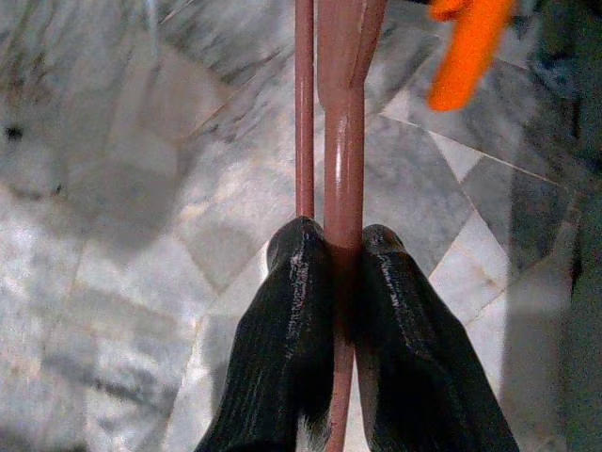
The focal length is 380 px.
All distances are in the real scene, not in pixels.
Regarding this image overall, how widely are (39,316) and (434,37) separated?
3.782ft

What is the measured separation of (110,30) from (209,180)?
1.720 ft

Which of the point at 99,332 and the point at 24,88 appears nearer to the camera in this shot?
the point at 99,332

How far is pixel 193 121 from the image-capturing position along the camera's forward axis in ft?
2.998

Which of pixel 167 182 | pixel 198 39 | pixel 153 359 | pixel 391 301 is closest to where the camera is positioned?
pixel 391 301

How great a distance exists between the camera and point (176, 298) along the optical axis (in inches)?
30.42

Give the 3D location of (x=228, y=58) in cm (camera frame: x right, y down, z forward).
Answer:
(-18.4, -42.6, 98.0)

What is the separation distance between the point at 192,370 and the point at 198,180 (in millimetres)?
402

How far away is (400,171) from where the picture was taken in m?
0.884

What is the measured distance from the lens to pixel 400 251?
79 millimetres

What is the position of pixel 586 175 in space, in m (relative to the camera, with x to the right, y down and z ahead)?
(0.683, -0.115, 0.900)

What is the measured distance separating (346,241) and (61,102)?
1.067 metres

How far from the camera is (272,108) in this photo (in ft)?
3.053

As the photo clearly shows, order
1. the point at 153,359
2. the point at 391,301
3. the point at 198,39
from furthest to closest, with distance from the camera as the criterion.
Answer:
the point at 198,39 > the point at 153,359 > the point at 391,301

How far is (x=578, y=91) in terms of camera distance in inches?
35.86

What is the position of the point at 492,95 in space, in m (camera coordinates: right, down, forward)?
(0.493, -0.328, 0.965)

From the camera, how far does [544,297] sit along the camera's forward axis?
2.654 ft

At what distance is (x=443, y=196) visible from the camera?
0.869 meters

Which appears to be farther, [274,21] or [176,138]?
[274,21]

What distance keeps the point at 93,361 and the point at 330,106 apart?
81.4 centimetres

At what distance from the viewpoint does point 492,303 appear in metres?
0.796

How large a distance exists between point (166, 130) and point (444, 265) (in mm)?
706

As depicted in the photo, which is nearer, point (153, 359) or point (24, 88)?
point (153, 359)
